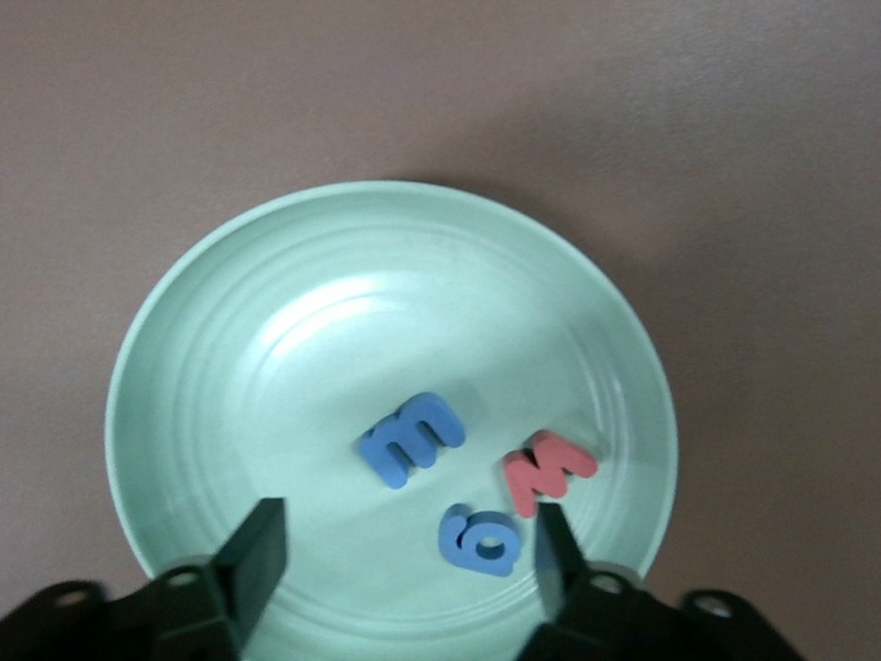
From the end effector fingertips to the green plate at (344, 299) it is 3.4 in.
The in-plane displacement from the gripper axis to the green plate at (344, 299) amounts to 1.0 in left and 2.9 in up.
